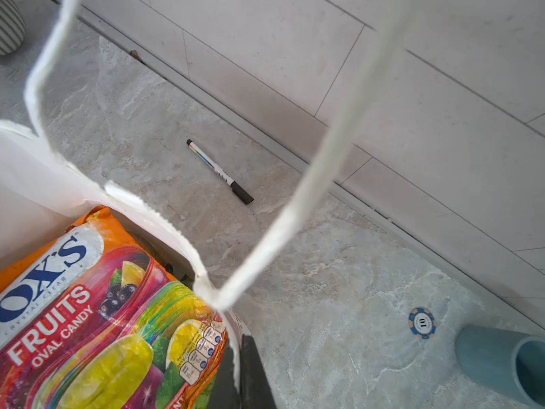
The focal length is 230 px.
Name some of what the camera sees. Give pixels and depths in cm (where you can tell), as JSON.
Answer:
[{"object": "poker chip", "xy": [422, 322], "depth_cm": 36.9}, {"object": "orange-and-magenta packet", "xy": [66, 319], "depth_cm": 12.6}, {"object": "blue cup", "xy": [519, 365]}, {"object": "marker pen", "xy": [220, 171], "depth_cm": 36.1}]

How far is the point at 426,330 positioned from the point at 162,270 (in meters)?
0.395

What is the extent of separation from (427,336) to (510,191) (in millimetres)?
212

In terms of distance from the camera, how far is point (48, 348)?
11.8 cm

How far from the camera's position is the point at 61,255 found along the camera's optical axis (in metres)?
0.136

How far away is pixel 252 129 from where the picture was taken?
0.414 meters

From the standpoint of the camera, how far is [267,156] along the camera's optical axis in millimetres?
396

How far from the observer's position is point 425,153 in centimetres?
30.5

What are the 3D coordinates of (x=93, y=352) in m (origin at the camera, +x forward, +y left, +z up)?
(0.125, 0.114, -0.088)

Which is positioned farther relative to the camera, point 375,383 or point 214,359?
point 375,383

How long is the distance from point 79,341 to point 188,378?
7.4 cm

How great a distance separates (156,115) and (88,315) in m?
0.333

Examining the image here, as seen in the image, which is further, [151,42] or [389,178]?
[151,42]

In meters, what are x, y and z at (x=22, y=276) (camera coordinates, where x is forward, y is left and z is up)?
(0.127, 0.167, -0.044)

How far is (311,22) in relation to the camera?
0.840 ft

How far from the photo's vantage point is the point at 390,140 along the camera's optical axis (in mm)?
315

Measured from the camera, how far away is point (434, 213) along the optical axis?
14.52 inches

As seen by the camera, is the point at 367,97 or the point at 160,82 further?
the point at 160,82
